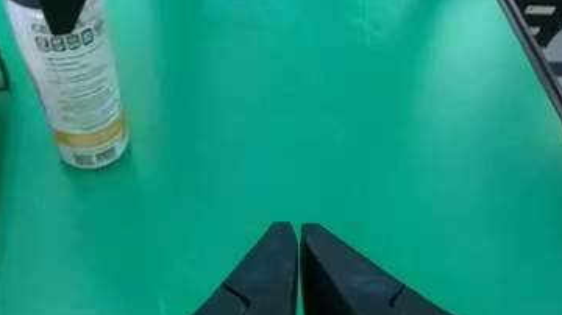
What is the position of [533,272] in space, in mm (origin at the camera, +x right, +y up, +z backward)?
(192, -88, -397)

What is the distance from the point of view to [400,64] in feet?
1.69

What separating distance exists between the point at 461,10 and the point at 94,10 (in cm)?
43.6

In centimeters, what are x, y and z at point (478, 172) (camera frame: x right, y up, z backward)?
(17.0, -1.3, -44.9)

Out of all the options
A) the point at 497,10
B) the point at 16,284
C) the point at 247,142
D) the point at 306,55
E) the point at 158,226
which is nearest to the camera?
the point at 16,284

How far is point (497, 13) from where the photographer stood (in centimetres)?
59.0

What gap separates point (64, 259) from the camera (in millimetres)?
344

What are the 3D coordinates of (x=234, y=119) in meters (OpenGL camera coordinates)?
(-0.041, 0.034, -0.443)

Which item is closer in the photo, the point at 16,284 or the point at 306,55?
the point at 16,284

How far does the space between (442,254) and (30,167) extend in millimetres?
327

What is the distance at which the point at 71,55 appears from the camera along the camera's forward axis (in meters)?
0.30

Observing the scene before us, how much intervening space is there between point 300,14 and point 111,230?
1.003 feet

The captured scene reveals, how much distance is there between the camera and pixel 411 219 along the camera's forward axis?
410 millimetres

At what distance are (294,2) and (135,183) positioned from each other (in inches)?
10.97

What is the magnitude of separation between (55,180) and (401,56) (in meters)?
0.35

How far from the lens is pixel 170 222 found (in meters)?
0.38

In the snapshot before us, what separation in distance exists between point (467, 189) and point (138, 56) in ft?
1.04

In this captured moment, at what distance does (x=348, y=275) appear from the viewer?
0.261 feet

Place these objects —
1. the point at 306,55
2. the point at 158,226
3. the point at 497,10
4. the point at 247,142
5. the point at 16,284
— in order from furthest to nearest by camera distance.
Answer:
the point at 497,10
the point at 306,55
the point at 247,142
the point at 158,226
the point at 16,284

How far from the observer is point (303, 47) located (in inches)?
20.10

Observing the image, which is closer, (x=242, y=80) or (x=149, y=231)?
(x=149, y=231)

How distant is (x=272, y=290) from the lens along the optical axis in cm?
7.3

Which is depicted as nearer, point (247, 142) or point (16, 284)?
point (16, 284)
